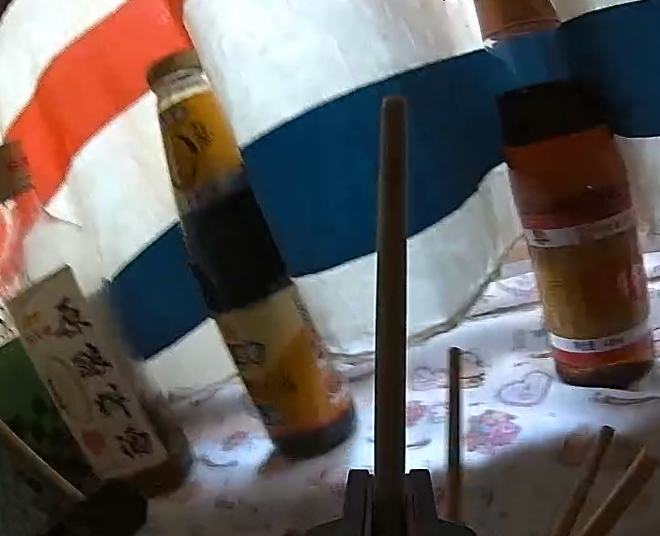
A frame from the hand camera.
Checking pixel x=224, y=453 against pixel x=611, y=416, the one with less depth is pixel x=611, y=416.
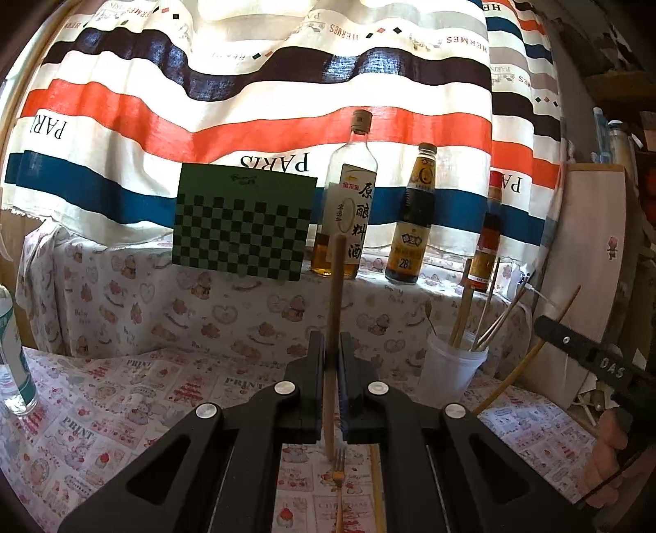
Checking pixel x=142, y=166 against pixel x=491, y=260, the one with less depth is pixel x=142, y=166.
